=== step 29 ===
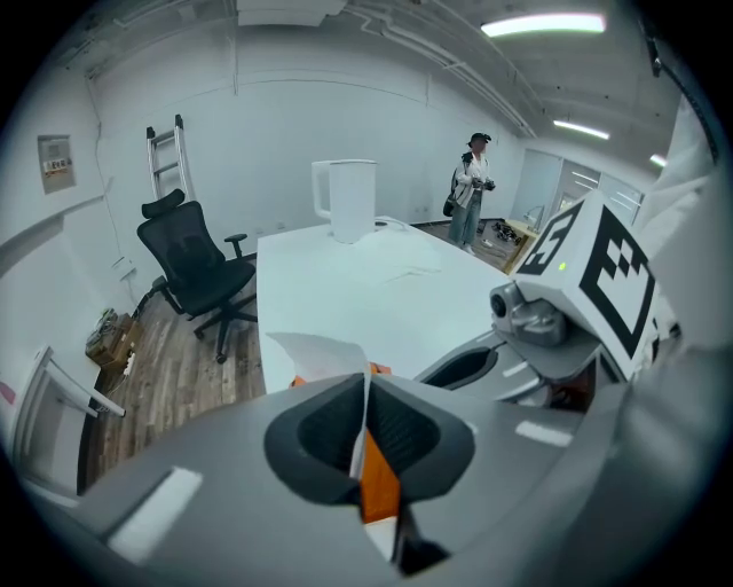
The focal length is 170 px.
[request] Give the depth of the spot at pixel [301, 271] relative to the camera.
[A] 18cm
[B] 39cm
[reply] [B] 39cm
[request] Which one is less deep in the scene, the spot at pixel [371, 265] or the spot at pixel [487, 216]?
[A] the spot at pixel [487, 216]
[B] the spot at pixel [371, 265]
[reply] [B] the spot at pixel [371, 265]
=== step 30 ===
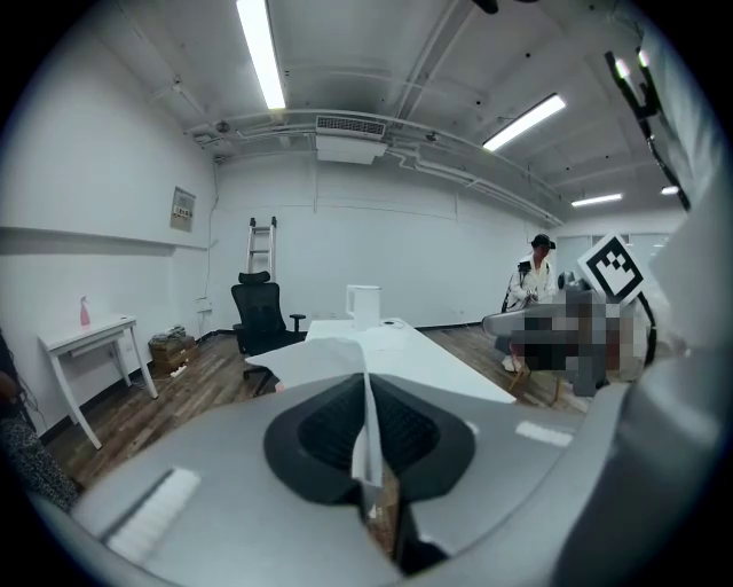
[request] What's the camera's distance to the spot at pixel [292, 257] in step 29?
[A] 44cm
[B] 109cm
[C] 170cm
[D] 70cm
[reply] [A] 44cm
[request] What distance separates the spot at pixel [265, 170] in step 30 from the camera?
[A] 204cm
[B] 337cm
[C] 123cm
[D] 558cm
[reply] [A] 204cm
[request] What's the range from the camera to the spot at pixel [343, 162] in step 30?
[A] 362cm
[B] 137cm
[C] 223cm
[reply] [C] 223cm
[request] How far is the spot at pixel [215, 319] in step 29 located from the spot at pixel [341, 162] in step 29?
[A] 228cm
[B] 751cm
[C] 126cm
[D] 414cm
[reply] [C] 126cm
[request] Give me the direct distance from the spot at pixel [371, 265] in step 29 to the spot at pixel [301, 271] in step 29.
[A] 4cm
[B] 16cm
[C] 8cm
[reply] [B] 16cm
